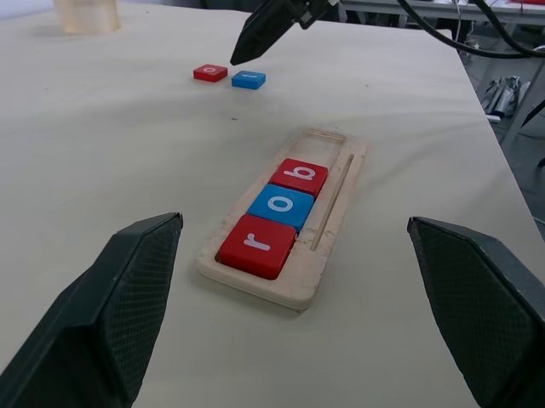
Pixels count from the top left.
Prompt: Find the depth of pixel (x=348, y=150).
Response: It's about 24.0 centimeters away.

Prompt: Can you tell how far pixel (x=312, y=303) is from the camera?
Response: 14.6 centimeters or so.

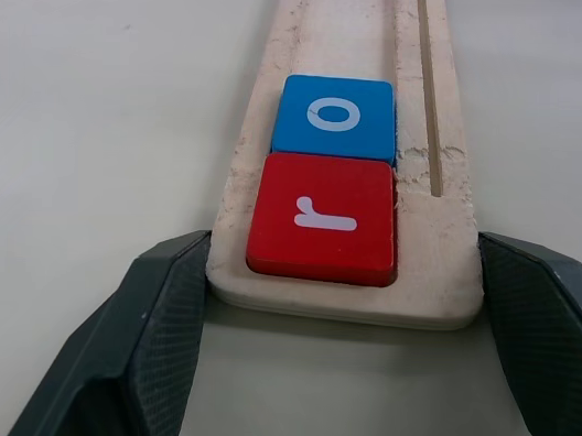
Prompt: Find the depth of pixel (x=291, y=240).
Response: It's about 9.0 centimeters away.

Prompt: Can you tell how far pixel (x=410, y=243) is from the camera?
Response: 9.4 centimeters or so.

